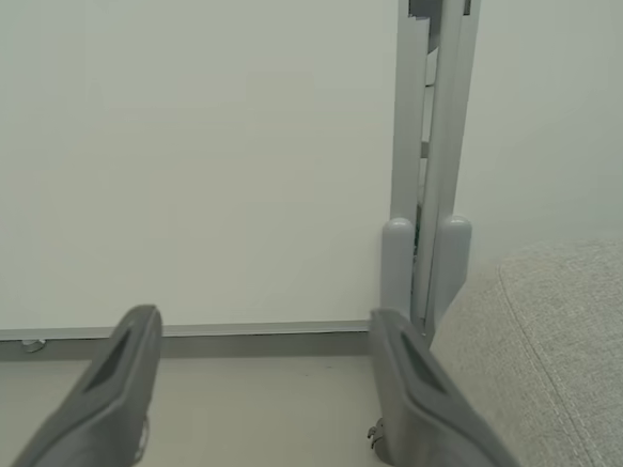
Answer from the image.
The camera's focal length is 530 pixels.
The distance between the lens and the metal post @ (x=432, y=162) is 653 millimetres.
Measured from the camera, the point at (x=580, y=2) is 580 millimetres away.
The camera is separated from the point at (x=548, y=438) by 268 millimetres.
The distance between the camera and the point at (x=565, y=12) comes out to 584 millimetres.
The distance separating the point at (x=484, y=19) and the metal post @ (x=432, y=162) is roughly 158 millimetres.
